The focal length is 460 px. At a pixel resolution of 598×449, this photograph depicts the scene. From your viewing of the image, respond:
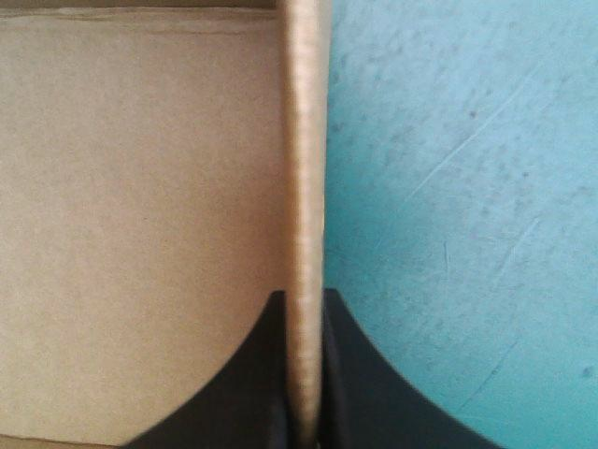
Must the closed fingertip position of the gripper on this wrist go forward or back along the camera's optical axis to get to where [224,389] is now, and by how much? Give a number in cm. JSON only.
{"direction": "back", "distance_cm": 4.7}

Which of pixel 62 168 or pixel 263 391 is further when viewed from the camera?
pixel 62 168

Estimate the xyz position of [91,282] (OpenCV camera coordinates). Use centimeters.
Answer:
(-8.4, 3.3, 18.9)

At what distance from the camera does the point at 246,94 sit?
0.17 meters

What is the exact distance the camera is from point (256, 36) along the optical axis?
0.544 ft

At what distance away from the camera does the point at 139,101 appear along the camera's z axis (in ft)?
0.56

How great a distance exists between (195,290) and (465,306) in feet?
0.37

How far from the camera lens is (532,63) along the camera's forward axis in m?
0.17

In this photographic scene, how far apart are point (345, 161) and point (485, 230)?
0.06 m

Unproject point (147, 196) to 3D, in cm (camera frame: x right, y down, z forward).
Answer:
(-5.9, -0.2, 18.0)

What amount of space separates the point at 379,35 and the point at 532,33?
55mm

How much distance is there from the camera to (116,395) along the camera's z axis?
0.20 meters

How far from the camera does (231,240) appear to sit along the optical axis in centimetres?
18.2

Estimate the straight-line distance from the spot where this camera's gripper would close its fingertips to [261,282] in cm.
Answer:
6.5

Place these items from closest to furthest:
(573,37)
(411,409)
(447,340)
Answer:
(411,409), (573,37), (447,340)

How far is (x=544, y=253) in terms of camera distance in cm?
18.7

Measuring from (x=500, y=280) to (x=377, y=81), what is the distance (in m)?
0.10

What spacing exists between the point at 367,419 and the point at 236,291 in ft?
0.41

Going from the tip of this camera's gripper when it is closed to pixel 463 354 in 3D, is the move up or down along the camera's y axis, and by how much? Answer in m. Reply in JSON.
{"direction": "down", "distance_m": 0.032}

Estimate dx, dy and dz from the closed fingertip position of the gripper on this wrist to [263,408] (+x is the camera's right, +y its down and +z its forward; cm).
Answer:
(-0.7, -0.2, -5.3)

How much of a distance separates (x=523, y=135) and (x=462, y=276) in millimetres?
61

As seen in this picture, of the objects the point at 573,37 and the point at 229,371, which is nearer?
the point at 229,371

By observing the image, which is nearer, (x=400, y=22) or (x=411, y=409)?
(x=411, y=409)

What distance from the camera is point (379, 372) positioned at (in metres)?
0.08

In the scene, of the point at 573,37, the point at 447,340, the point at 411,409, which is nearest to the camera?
the point at 411,409

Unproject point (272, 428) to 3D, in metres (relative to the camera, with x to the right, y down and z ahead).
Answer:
(-0.003, 0.031, 0.063)

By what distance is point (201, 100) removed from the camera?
17.1 cm
